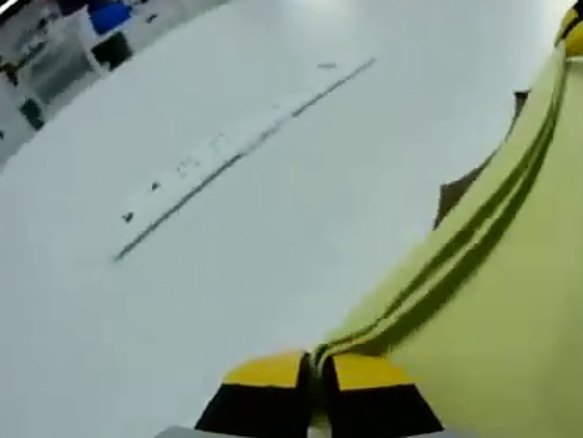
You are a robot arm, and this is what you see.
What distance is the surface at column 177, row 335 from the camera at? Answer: ~6.4 inches
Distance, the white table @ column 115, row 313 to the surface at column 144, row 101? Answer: ~12.5 inches
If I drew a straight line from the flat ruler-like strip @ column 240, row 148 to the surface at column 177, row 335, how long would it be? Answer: ~5.8 inches
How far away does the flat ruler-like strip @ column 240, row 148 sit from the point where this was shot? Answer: ~9.9 inches
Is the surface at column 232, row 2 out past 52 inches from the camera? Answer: no
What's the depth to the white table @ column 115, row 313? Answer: ~7.3 inches
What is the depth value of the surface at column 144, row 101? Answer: ~15.8 inches
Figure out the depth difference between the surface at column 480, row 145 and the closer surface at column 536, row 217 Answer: ~2.0 inches
